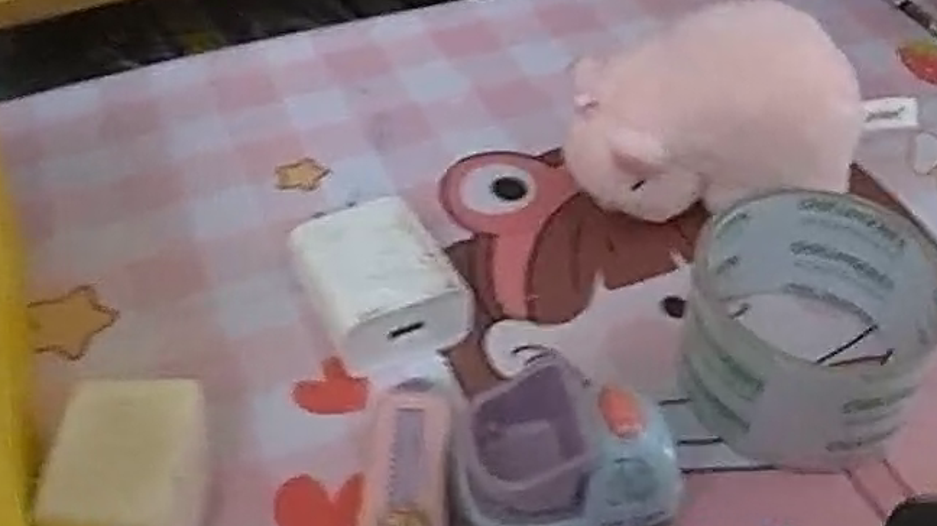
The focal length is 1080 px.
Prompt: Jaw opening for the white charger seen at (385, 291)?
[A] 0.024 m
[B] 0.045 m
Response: [B] 0.045 m

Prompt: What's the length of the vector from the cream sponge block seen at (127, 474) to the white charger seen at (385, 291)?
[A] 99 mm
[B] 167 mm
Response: [A] 99 mm

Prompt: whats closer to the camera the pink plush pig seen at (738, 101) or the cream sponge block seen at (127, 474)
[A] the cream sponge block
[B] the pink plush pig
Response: [A] the cream sponge block

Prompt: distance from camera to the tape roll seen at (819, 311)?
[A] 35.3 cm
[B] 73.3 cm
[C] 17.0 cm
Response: [A] 35.3 cm

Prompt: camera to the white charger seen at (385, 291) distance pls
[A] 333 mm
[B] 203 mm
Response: [A] 333 mm

